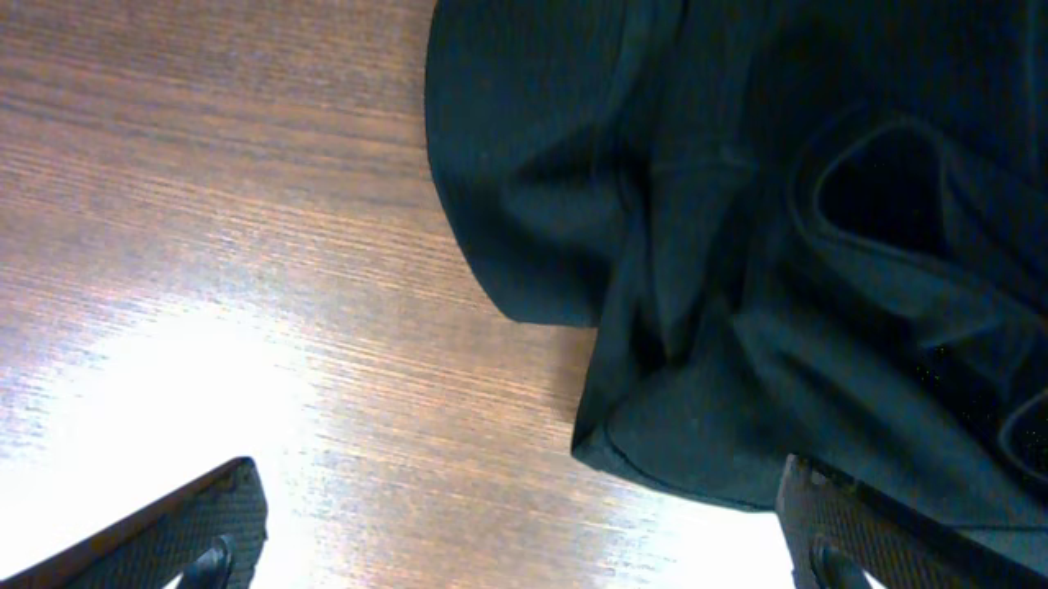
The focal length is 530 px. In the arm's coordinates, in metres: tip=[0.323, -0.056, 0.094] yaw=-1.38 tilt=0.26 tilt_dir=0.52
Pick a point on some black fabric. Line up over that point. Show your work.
Black fabric: pixel (740, 170)
Where the gripper would land: (546, 327)
Error right in the picture ≈ 0.056 m
Error up in the picture ≈ 0.056 m
Picture right, in the arm's axes = (cos(yaw), sin(yaw)) = (cos(-1.38), sin(-1.38)) = (0.190, -0.982)
Picture up, in the arm's axes = (-sin(yaw), cos(yaw)) = (0.982, 0.190)
Move = error right × picture right + error up × picture up = 0.056 × (0.190, -0.982) + 0.056 × (0.982, 0.190) = (0.066, -0.044) m
Goal = tip + move = (0.323, -0.056) + (0.066, -0.044) = (0.389, -0.100) m
Distance to move = √(0.066² + (-0.044)²) = 0.079 m
Lined up already (within 0.02 m)? 0.079 ≥ 0.02, so no
